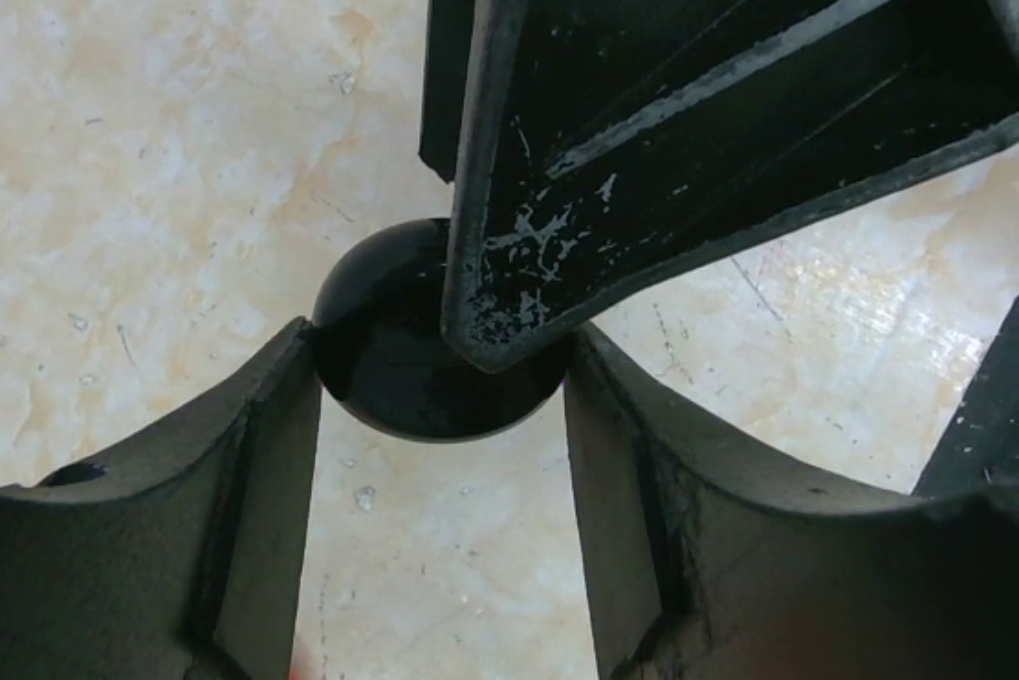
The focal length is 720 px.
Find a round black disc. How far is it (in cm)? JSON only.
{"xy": [396, 367], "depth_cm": 12.6}
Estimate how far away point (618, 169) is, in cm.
9.1
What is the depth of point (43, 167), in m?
0.323
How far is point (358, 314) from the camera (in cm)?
12.3
